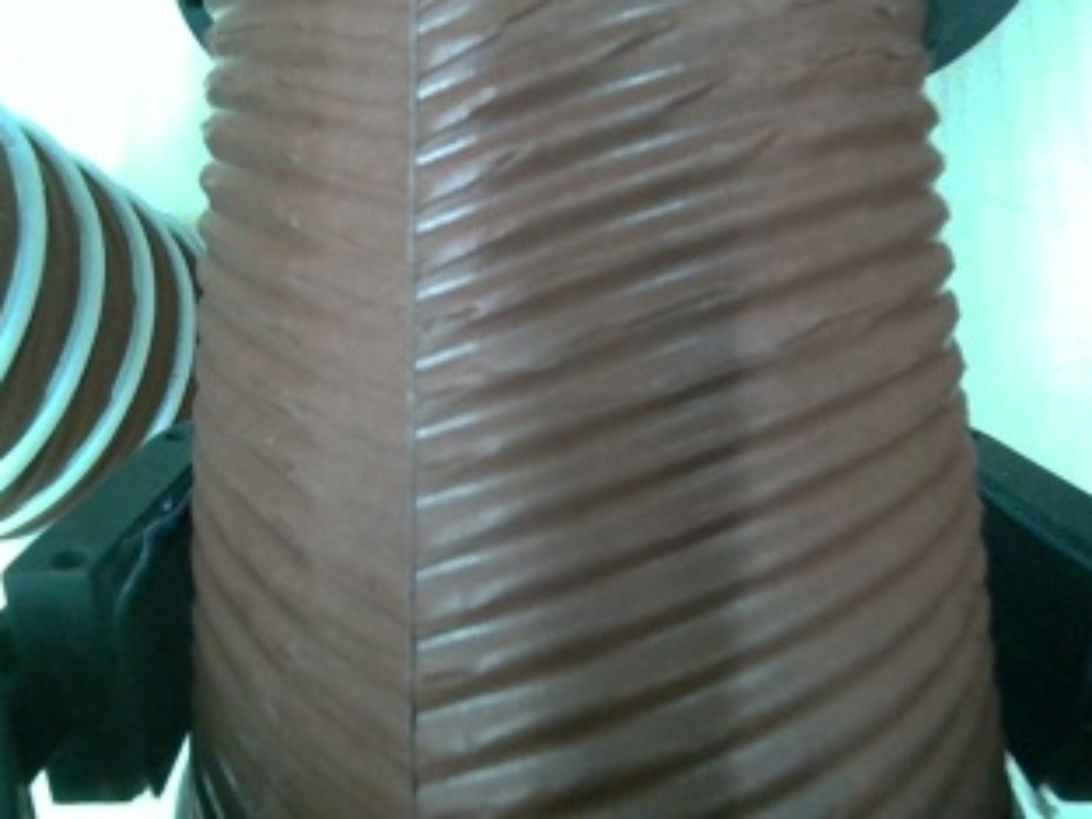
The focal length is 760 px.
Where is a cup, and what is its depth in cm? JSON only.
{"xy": [586, 414], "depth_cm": 5.1}
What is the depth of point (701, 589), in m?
0.051
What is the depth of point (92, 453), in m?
0.147
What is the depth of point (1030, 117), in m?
0.153
